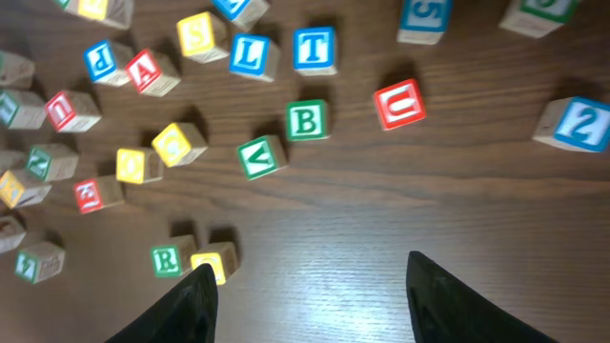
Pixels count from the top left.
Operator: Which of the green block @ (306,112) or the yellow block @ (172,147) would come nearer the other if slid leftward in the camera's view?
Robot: the green block
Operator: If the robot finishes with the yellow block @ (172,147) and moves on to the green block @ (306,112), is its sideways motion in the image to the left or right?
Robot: right
